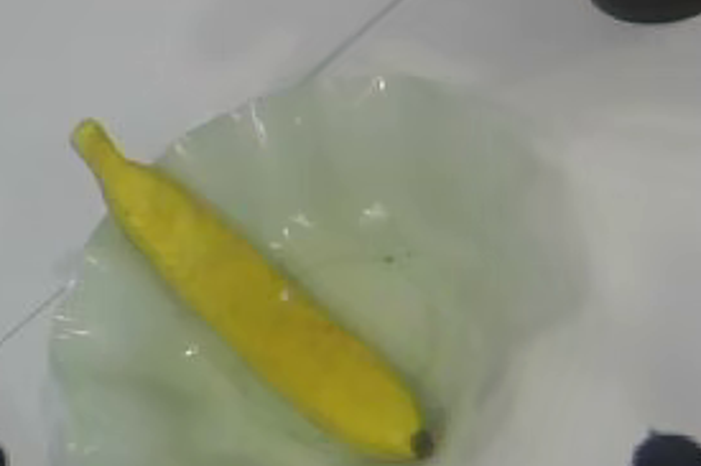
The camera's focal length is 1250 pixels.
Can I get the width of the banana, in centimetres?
roughly 3.6 centimetres

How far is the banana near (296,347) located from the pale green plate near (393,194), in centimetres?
roughly 9.5 centimetres

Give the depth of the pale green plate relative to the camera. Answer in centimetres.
roughly 56.4 centimetres

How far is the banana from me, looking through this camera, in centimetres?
roughly 50.7 centimetres

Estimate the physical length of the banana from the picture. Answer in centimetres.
roughly 19.5 centimetres

